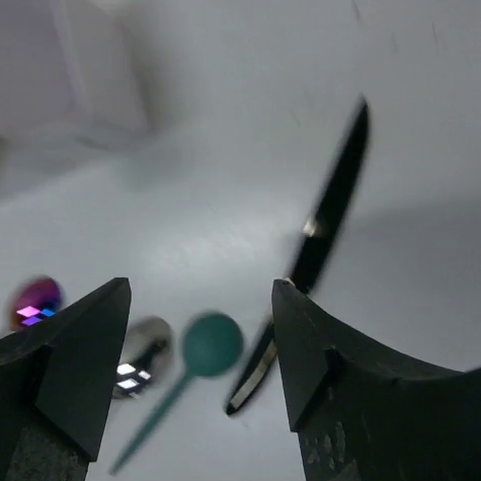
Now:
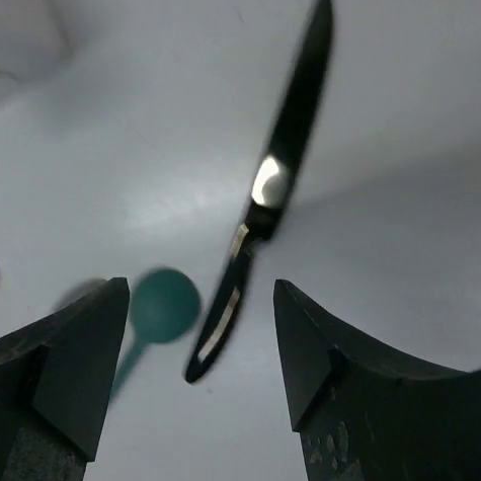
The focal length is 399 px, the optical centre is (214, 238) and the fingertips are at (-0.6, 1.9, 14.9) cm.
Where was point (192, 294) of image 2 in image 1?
[237, 334]
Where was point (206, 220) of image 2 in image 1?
[255, 270]
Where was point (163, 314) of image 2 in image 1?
[211, 351]
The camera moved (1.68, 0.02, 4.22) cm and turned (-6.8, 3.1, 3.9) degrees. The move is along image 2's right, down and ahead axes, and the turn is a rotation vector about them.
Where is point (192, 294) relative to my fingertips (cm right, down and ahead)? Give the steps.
Match in image 1: (237, 334)
Lens distortion: small
Corrected for the turn = (237, 334) rotated by (6.8, -3.1, -3.9) degrees = (220, 284)
Shift in x = 220 - 192 = 28 px
Pixels from centre = 220 - 214 = 6 px
Depth = (focal length · move right - pixels from centre · move ahead) / shift = (399 · 1.68 - 6 · 4.22) / 28 = (670.32 - 25.32) / 28 = 645 / 28 = 23.0 cm
Right of the camera = (x - centre x) · depth / focal length = (192 - 214) · 23.0 / 399 = -1.3 cm
Down from the camera = (y - centre y) · depth / focal length = (294 - 238) · 23.0 / 399 = 3.2 cm
From the fingertips = (right, down, depth) - fingertips = (-1.3, 3.2, 23.0) - (-0.6, 1.9, 14.9) = (-0.7, 1.3, 8.1) cm
Between the fingers? no
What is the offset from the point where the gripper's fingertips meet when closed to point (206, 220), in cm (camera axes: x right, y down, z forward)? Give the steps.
Match in image 1: (255, 270)
Lens distortion: small
Corrected for the turn = (255, 270) rotated by (6.8, -3.1, -3.9) degrees = (234, 220)
Shift in x = 234 - 206 = 28 px
Pixels from centre = 234 - 214 = 20 px
Depth = (focal length · move right - pixels from centre · move ahead) / shift = (399 · 1.68 - 20 · 4.22) / 28 = (670.32 - 84.4) / 28 = 585.92 / 28 = 20.9 cm
Right of the camera = (x - centre x) · depth / focal length = (206 - 214) · 20.9 / 399 = -0.4 cm
Down from the camera = (y - centre y) · depth / focal length = (220 - 238) · 20.9 / 399 = -0.9 cm
From the fingertips = (right, down, depth) - fingertips = (-0.4, -0.9, 20.9) - (-0.6, 1.9, 14.9) = (0.2, -2.8, 6.0) cm
Between the fingers? no
